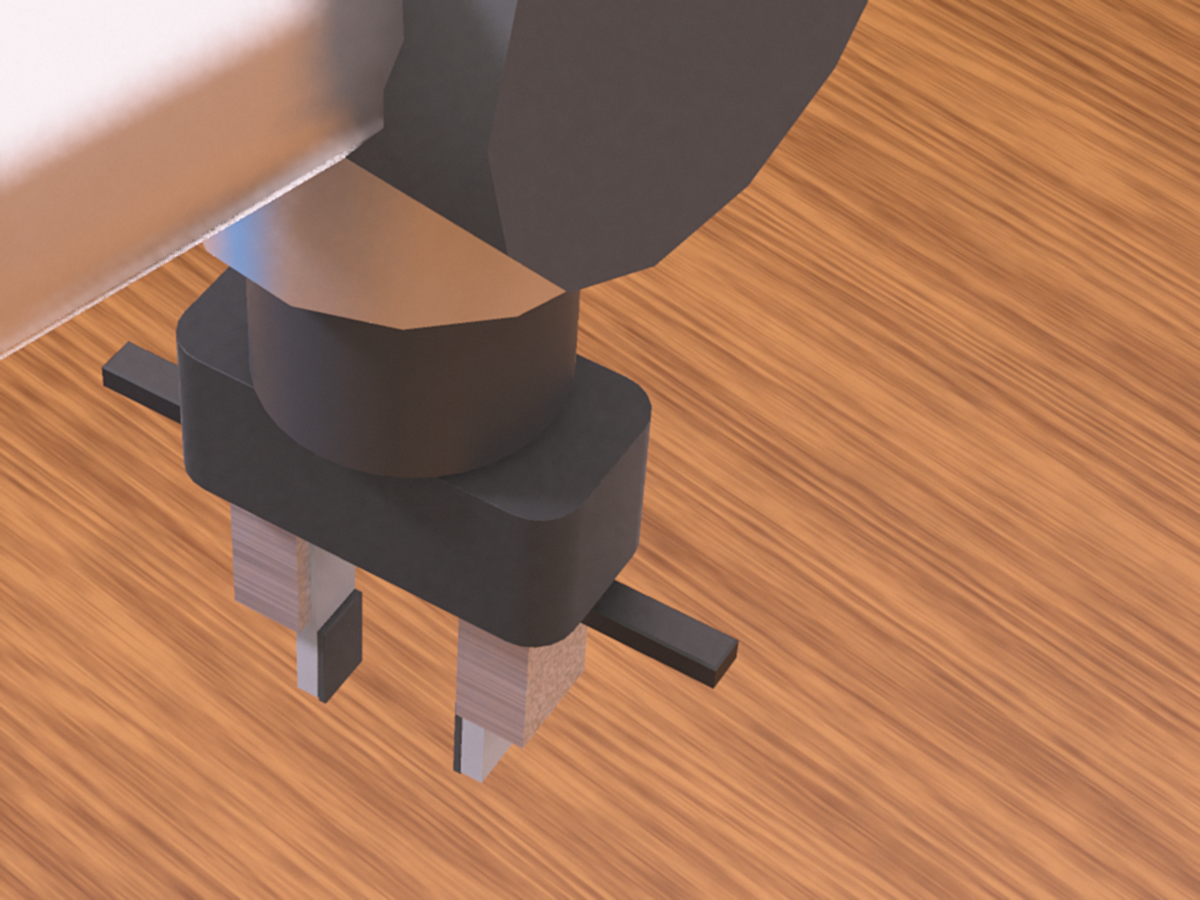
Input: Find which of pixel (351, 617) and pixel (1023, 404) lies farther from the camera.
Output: Pixel (1023, 404)
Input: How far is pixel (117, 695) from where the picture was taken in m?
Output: 1.82 metres
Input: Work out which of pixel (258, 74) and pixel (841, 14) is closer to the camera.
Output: Pixel (258, 74)
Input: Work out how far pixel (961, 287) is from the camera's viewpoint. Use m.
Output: 2.08 metres
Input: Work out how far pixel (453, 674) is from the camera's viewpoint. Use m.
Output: 1.84 metres
